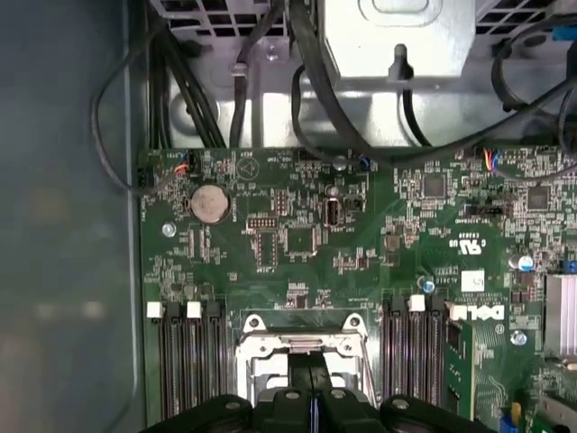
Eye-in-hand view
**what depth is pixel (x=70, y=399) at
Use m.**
The depth is 0.137 m.

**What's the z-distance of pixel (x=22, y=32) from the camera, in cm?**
Around 11.6 cm.

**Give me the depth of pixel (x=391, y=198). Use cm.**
About 19.7 cm.

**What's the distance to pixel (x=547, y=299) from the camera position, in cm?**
19.6 cm from the camera.

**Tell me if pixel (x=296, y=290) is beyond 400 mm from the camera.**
No.

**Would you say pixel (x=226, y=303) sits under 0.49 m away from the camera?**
Yes.

